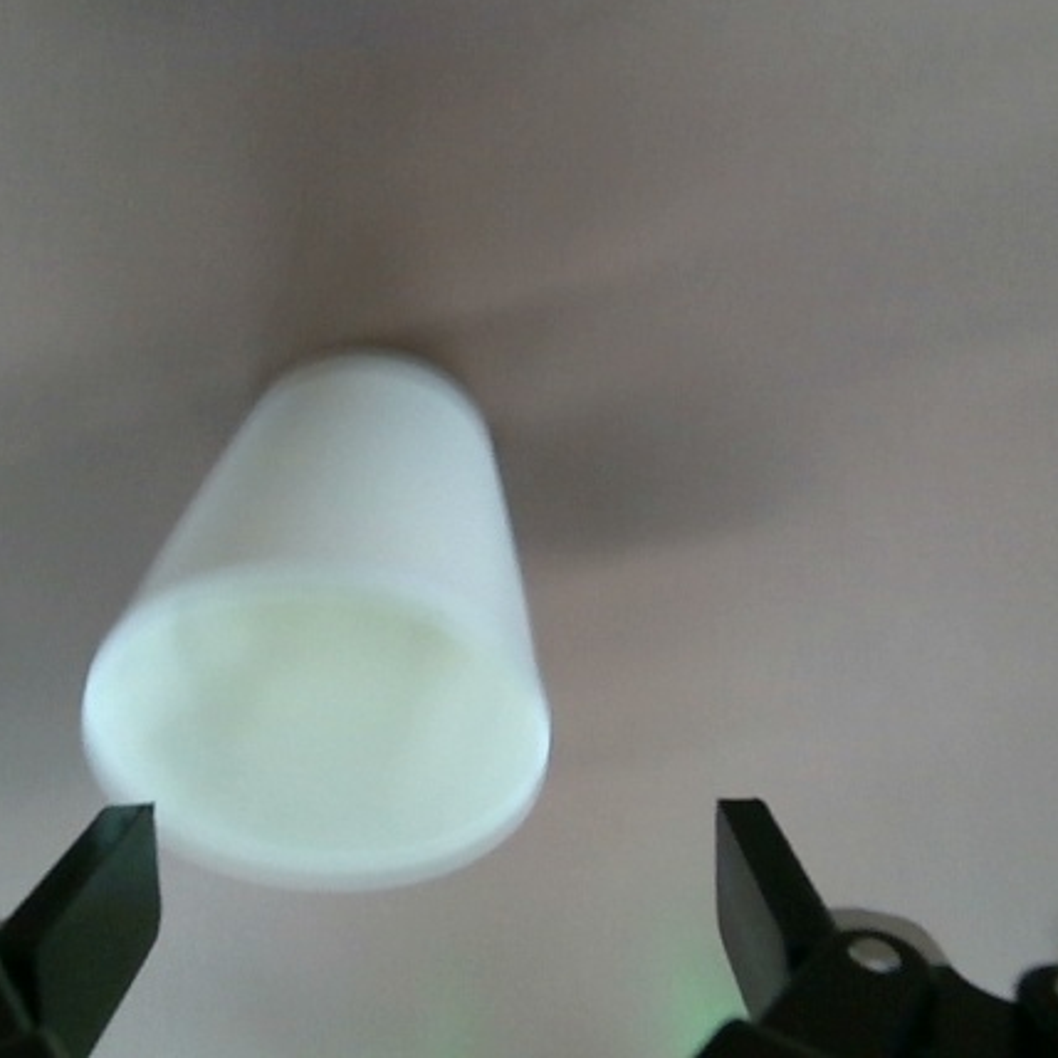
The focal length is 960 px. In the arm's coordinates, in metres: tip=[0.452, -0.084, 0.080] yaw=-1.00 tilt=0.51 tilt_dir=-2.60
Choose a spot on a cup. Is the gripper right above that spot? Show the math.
Cup: pixel (327, 666)
Spot straight below the gripper: (437, 802)
Gap right in the picture ~ -0.017 m
Gap up in the picture ~ 0.027 m
Picture right, in the arm's axes = (cos(yaw), sin(yaw)) = (cos(-1.00), sin(-1.00)) = (0.540, -0.841)
Picture up, in the arm's axes = (-sin(yaw), cos(yaw)) = (0.841, 0.540)
Move = gap right * picture right + gap up * picture up = -0.017 * (0.540, -0.841) + 0.027 * (0.841, 0.540) = (0.014, 0.029) m
Target = tip + move = (0.452, -0.084) + (0.014, 0.029) = (0.466, -0.055) m
Length of the move = sqrt(0.014**2 + 0.029**2) = 0.032 m
Lined up (within 0.02 m)? 0.032 >= 0.02, so no
